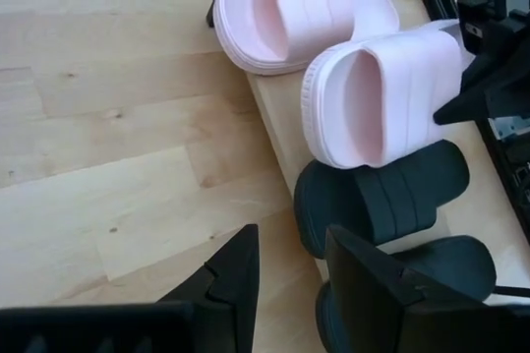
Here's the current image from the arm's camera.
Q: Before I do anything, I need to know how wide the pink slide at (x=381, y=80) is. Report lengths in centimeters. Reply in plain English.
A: Approximately 12.1 cm.
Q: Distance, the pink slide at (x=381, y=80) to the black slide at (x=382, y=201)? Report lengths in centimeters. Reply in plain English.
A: Approximately 10.1 cm.
